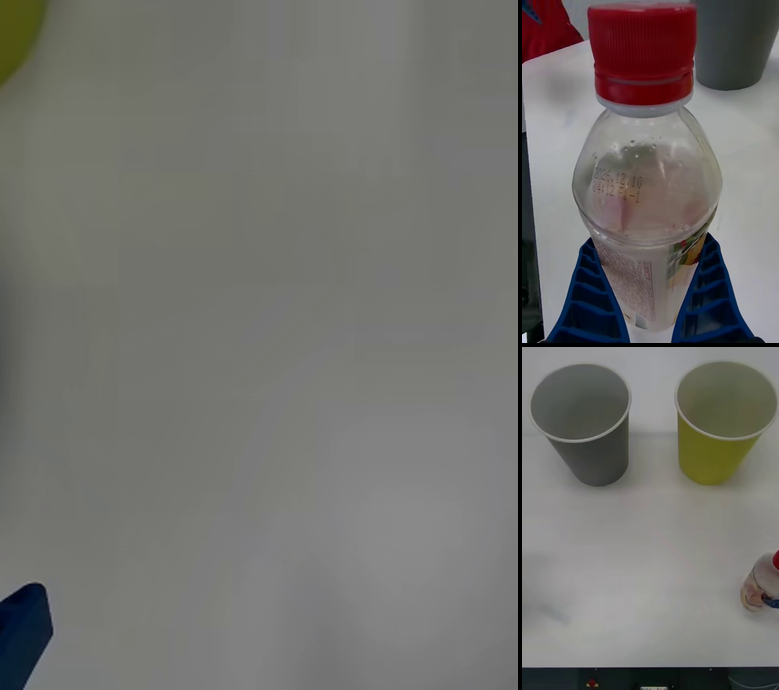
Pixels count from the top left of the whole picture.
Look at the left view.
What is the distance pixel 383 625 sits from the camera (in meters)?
0.322

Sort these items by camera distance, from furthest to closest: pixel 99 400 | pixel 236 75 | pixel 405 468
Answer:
1. pixel 236 75
2. pixel 99 400
3. pixel 405 468

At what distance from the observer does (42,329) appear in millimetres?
444

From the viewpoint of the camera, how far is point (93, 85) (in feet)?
1.670

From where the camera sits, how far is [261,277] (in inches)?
16.38

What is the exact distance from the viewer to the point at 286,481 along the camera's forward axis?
1.196ft

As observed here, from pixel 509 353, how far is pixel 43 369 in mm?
273

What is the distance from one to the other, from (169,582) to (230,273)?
18.0cm

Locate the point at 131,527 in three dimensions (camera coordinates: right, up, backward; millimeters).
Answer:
(-69, -100, -378)

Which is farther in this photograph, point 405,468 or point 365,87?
point 365,87

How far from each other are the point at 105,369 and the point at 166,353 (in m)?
0.038

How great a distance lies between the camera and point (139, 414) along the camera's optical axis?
40.3 centimetres

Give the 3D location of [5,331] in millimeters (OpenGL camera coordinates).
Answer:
(-157, 8, -451)

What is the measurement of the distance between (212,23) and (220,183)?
0.430 ft

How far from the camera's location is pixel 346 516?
34.9 cm

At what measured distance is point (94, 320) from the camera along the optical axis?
43.6cm

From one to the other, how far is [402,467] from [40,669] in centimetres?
21.7

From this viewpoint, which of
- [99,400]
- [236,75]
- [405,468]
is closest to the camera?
[405,468]

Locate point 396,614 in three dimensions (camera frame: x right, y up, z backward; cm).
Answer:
(6.6, -13.0, -32.3)

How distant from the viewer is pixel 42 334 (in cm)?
44.3

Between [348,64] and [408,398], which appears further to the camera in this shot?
[348,64]

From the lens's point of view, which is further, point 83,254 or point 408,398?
point 83,254

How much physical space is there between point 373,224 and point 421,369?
95 millimetres
